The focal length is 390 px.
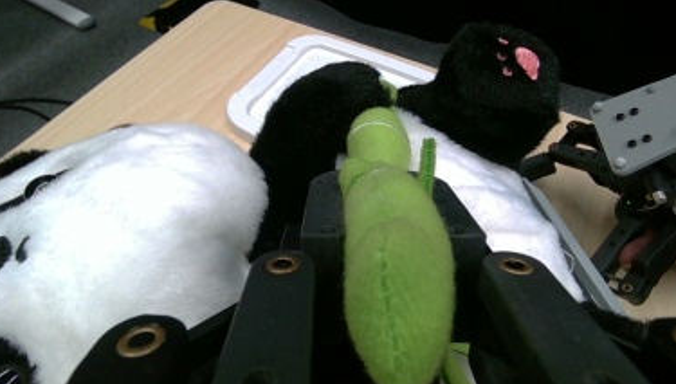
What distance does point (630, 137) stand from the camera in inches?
8.57

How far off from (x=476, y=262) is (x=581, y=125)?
0.293 metres

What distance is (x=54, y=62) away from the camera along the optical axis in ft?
4.654

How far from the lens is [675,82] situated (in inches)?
8.42

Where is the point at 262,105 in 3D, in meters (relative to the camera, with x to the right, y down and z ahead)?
(-0.076, -0.088, 0.395)

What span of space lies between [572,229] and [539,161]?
0.063m

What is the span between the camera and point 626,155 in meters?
0.215

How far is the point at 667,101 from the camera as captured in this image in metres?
0.212

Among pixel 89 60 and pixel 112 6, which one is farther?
pixel 112 6

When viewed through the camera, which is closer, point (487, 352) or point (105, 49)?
point (487, 352)

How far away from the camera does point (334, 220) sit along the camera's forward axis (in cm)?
8.5

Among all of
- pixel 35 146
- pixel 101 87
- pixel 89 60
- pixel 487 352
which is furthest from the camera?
pixel 89 60

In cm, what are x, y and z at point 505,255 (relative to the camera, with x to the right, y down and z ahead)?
(3.3, 1.2, 7.6)

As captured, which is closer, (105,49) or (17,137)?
(17,137)

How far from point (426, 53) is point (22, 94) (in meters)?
1.371

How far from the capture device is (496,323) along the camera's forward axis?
64 mm

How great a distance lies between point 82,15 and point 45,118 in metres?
0.521

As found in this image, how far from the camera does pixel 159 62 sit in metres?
0.443

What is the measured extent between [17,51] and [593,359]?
6.365 feet

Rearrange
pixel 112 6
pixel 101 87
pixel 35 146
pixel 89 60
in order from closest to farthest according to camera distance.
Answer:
pixel 35 146 < pixel 101 87 < pixel 89 60 < pixel 112 6

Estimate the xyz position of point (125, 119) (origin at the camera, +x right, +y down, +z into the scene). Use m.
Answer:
(-0.213, -0.073, 0.393)

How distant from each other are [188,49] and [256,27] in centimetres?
8.7

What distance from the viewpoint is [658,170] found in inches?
8.64
